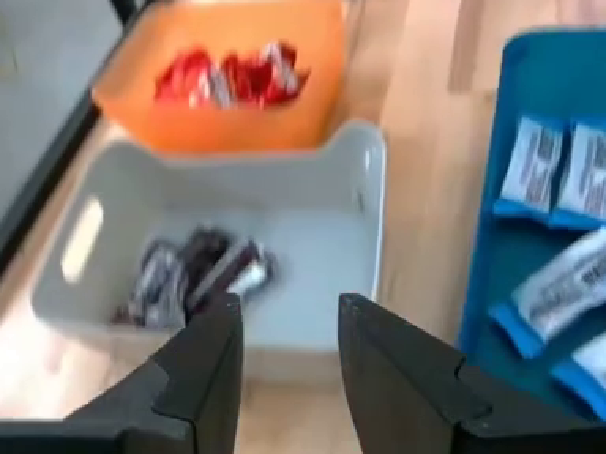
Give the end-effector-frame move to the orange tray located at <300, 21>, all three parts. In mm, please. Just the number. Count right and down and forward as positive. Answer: [34, -70, 352]
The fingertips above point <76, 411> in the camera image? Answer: yes
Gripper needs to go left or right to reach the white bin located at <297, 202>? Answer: right
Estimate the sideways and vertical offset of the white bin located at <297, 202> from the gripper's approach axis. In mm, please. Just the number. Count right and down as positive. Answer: [26, 52]
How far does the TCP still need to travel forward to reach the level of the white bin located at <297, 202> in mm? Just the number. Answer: 245
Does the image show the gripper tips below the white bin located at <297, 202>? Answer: yes
